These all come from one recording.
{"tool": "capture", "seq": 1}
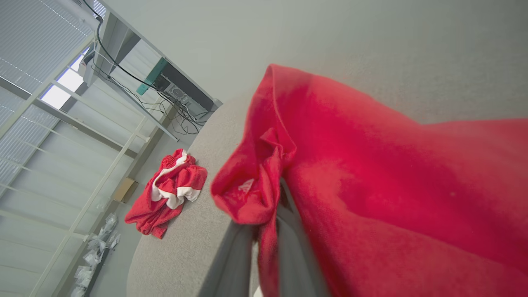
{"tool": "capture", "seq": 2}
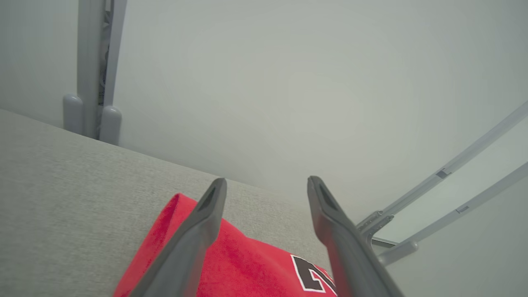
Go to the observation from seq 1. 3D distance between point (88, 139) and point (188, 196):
2.436 m
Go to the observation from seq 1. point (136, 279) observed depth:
0.344 m
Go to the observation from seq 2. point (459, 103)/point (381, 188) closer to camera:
point (459, 103)
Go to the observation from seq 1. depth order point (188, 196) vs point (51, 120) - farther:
point (51, 120)
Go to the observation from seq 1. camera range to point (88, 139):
2.040 m
